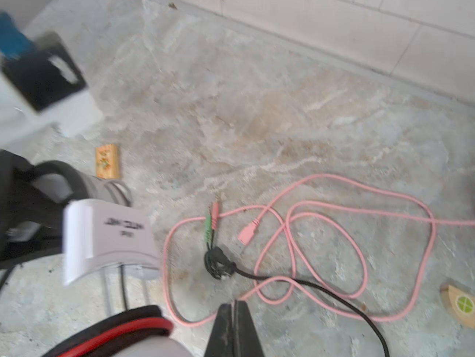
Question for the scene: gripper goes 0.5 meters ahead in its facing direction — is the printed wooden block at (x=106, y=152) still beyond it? no
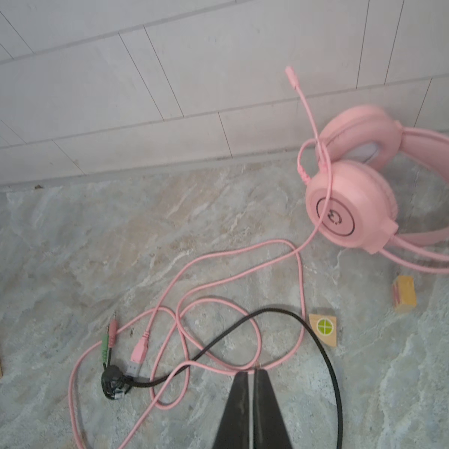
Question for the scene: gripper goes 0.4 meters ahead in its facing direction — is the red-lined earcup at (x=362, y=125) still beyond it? no
